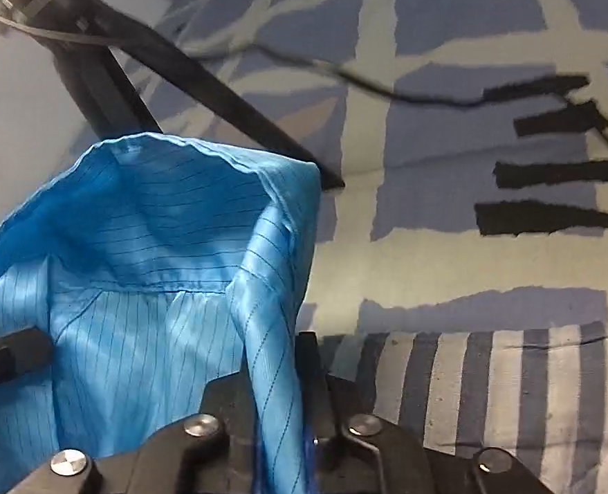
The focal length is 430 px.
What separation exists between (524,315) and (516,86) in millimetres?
132

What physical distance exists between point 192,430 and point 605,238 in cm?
16.0

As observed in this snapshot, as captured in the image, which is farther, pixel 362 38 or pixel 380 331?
pixel 362 38

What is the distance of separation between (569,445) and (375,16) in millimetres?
322

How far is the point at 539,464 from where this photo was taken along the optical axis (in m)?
0.105

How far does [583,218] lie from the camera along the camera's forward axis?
14.8 cm

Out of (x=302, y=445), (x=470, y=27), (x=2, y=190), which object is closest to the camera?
(x=302, y=445)

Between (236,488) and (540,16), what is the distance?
11.74 inches

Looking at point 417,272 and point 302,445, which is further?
point 417,272

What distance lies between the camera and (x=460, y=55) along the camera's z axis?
0.775ft

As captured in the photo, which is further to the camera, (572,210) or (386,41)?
(386,41)

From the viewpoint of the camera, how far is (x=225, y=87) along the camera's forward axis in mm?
185

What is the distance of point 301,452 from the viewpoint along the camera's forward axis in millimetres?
78

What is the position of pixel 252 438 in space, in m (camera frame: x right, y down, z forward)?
(-0.009, 0.037, 0.076)

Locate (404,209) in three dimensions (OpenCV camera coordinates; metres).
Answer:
(0.048, -0.018, 0.199)

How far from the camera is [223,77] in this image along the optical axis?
0.355m

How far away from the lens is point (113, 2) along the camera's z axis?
0.579 m

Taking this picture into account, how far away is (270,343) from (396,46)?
254 millimetres

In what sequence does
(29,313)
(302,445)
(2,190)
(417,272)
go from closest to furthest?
(302,445) → (29,313) → (417,272) → (2,190)

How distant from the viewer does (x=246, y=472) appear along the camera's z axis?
0.224ft

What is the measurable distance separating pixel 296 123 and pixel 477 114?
0.382ft

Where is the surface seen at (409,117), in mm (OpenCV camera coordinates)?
(61, -73, 230)

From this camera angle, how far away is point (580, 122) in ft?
0.555
